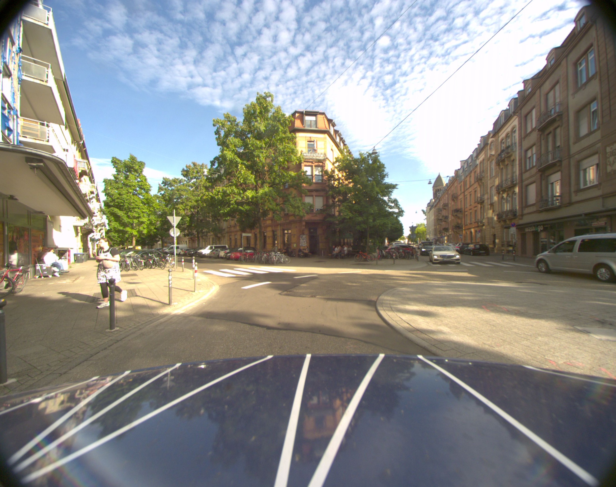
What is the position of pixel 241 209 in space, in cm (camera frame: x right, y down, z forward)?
(-706, -378, 2250)

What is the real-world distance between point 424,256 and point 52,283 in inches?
1225

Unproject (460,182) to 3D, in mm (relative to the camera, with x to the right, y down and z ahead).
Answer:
(31524, -13289, 45062)

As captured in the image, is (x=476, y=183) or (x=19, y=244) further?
(x=476, y=183)

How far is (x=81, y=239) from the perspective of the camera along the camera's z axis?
26856mm

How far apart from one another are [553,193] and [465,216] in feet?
86.5

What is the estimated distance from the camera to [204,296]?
712 cm

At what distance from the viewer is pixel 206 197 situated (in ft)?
77.9

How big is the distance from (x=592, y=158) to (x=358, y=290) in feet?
64.4

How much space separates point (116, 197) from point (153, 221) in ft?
13.5

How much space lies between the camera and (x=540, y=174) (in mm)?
18973

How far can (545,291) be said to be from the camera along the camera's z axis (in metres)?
6.66

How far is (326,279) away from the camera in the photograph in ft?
32.9

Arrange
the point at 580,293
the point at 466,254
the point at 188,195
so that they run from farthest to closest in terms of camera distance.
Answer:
the point at 188,195 > the point at 466,254 > the point at 580,293

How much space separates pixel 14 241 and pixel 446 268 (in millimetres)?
21459

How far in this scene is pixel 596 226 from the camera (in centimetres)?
1367

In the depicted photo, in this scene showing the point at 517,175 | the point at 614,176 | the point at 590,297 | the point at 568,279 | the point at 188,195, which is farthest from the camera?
the point at 188,195

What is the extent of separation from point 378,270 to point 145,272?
1526cm

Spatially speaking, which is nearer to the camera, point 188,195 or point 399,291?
point 399,291

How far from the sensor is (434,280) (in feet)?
29.6

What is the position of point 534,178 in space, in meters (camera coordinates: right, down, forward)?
(21.16, -6.34, 20.34)

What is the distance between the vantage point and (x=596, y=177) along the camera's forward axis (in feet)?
46.4

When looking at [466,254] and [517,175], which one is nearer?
[517,175]
